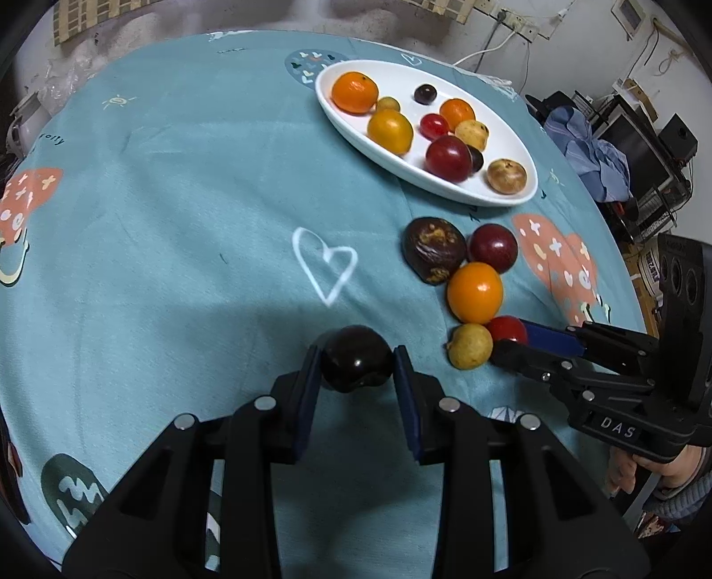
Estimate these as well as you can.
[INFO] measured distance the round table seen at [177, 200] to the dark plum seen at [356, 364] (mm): 156
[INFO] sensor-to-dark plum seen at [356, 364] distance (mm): 108
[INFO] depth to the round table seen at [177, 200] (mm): 151
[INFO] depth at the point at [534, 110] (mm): 843
